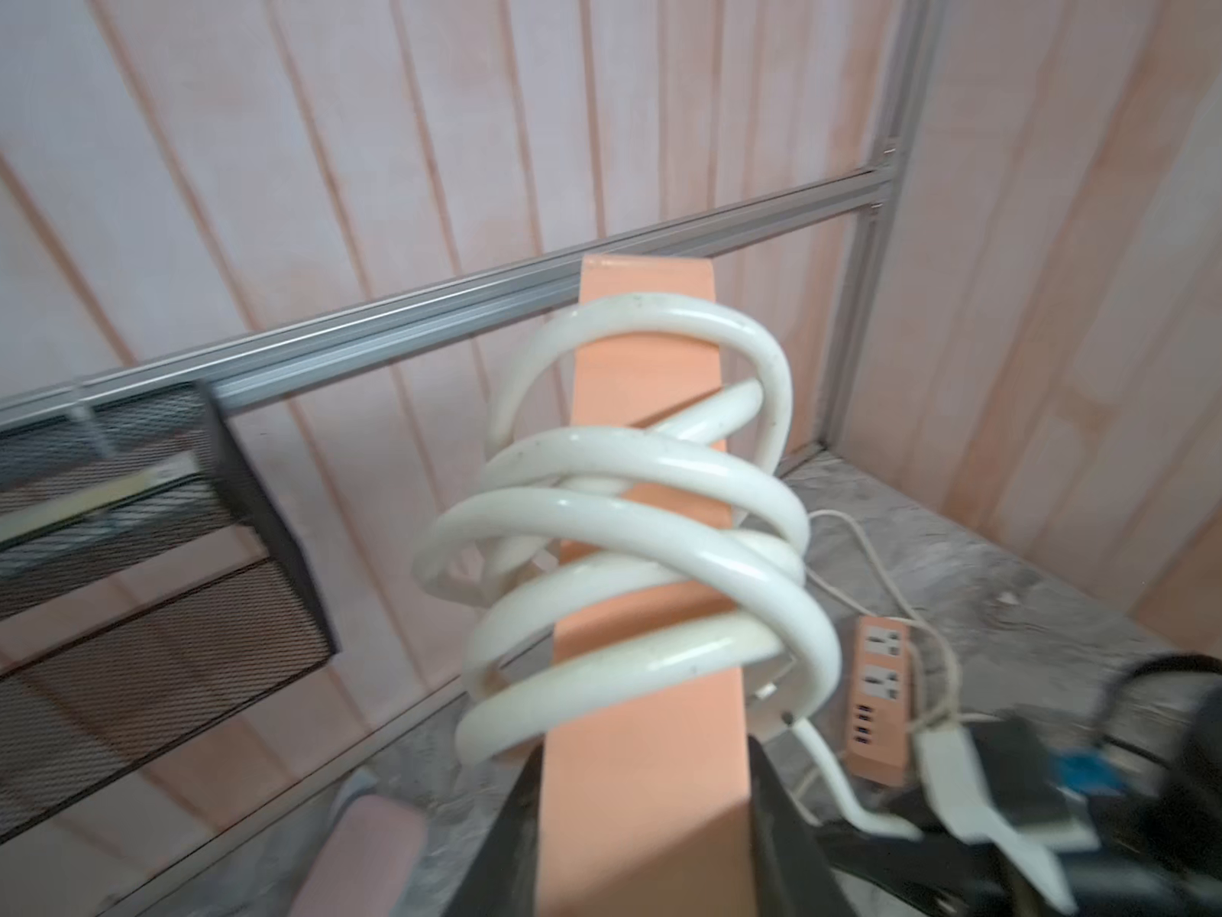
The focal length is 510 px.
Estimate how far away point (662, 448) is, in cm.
8.1
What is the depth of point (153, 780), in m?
0.38
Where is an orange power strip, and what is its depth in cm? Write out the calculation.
Location: (879, 743)
Opposite edges: (875, 781), (886, 618)
Size in the image = √((886 − 875)² + (781 − 618)²) = 163 px
True size ≈ 15.1 cm
Distance = focal length × true size ÷ size in the image = 510 × 15.1 ÷ 163 = 47.2 cm
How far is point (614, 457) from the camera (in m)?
0.08
